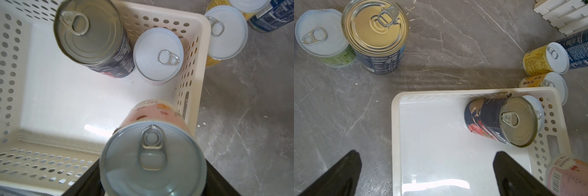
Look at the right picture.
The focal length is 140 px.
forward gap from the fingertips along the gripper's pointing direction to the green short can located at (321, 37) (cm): 15.6
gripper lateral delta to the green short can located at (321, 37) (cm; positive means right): -15.8
